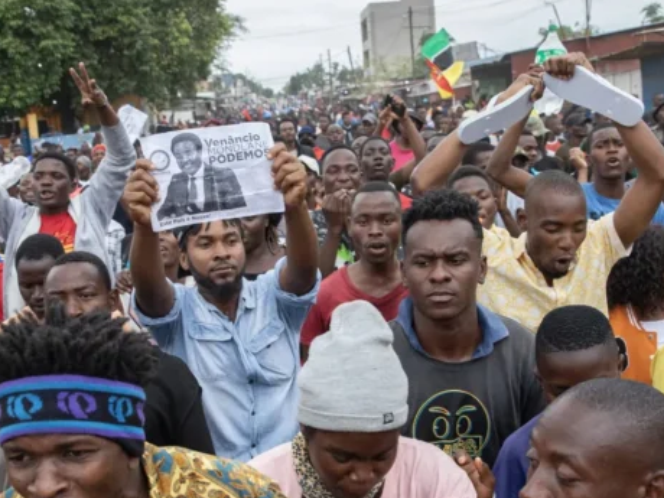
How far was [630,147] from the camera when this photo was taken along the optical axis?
4.31 metres

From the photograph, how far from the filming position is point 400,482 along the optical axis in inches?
106

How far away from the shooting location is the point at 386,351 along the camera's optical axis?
8.53ft

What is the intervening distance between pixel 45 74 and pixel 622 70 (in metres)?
18.8

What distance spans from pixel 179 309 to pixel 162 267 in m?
0.20

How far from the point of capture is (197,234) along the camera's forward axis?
4044 mm

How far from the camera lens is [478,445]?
329cm

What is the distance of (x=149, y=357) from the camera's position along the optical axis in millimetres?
2199

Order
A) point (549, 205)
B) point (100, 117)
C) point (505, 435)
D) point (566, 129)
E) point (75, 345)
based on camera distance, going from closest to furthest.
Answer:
point (75, 345), point (505, 435), point (549, 205), point (100, 117), point (566, 129)

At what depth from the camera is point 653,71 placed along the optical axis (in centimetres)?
3352

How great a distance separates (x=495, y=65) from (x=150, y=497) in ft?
139

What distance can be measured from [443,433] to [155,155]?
1.71 meters

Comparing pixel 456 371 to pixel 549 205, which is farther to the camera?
pixel 549 205

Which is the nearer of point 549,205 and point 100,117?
point 549,205

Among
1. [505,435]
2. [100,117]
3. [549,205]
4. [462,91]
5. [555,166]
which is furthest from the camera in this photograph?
[462,91]

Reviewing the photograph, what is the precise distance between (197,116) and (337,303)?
52.7 m

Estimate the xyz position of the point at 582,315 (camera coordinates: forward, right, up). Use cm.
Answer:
(319, 82, -22)

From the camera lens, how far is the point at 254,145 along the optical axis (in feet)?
13.6

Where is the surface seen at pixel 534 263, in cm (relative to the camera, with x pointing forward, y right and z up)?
(458, 94, -7)

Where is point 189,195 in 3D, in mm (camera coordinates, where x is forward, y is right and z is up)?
(4016, -585, 216)

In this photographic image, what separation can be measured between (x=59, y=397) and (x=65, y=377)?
4 centimetres

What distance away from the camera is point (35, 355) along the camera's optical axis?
2.06m

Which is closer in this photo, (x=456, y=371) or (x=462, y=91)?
(x=456, y=371)
